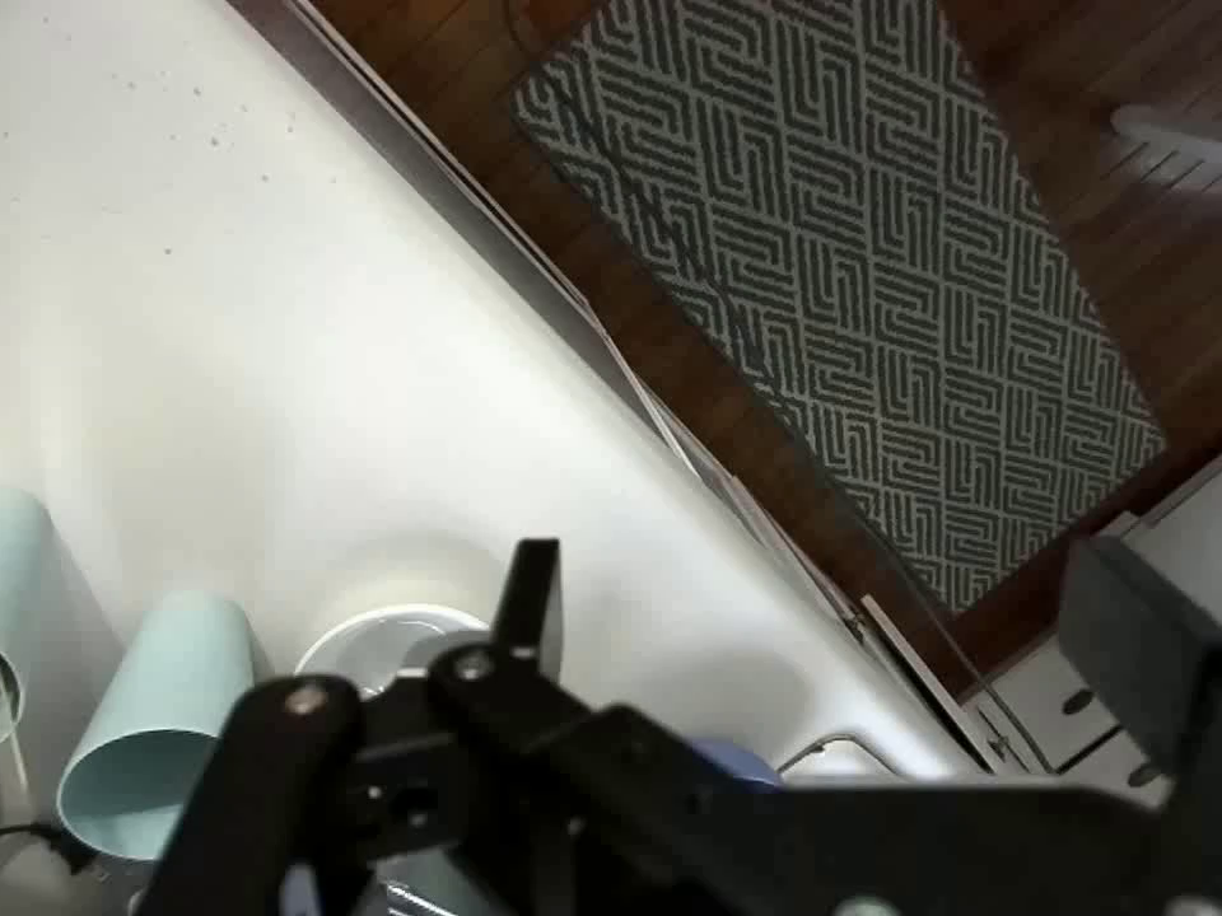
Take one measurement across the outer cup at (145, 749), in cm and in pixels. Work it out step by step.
Actual size ≈ 14.0 cm
Opposite edges: (95, 847), (225, 599)
Size in the image = √((225 - 95)² + (847 - 599)²) = 280 px
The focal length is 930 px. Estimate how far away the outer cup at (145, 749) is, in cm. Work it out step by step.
Distance from the camera = focal length × actual size / size in the image = 930 × 14.0 / 280 = 46.5 cm
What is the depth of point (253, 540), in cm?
53.1
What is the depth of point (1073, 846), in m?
0.088
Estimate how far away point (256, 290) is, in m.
0.465
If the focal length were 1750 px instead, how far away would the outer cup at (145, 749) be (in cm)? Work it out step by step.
Distance from the camera = focal length × actual size / size in the image = 1750 × 14.0 / 280 = 87.5 cm
